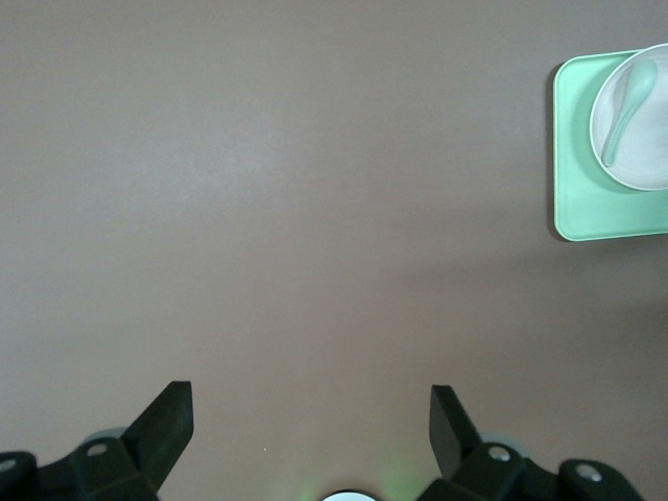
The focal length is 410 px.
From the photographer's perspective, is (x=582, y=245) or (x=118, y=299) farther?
(x=118, y=299)

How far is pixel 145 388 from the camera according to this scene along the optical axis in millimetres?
690

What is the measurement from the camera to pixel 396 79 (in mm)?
592

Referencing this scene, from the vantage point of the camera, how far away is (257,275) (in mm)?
649

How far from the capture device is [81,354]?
682mm

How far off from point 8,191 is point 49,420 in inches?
15.66

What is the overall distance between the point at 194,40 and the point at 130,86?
119mm

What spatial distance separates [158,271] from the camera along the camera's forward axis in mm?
653

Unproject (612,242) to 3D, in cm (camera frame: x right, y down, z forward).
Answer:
(42.6, -1.9, 62.1)

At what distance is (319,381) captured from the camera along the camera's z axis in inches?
26.61

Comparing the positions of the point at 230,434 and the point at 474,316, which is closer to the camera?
the point at 474,316

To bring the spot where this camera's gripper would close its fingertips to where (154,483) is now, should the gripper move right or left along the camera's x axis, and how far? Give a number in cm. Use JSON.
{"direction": "left", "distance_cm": 4.6}

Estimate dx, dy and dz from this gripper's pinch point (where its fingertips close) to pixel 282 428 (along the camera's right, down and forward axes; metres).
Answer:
(-0.084, 0.236, 0.529)

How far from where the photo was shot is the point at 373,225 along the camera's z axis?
2.066ft

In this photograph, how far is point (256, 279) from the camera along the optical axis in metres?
0.650

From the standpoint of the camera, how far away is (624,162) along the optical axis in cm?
58.9

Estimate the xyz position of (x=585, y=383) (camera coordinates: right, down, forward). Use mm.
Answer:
(408, 212, 660)

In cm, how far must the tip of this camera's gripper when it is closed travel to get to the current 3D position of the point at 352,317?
49.4

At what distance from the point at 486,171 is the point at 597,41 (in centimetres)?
23.5

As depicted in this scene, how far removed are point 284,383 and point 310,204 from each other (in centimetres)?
30.3

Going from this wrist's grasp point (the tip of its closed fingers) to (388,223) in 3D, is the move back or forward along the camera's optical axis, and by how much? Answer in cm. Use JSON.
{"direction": "forward", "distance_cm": 46.4}

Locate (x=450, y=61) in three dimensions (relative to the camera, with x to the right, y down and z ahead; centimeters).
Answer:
(16.5, -28.2, 58.5)

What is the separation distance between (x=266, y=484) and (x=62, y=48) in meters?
0.780

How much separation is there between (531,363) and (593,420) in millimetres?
148
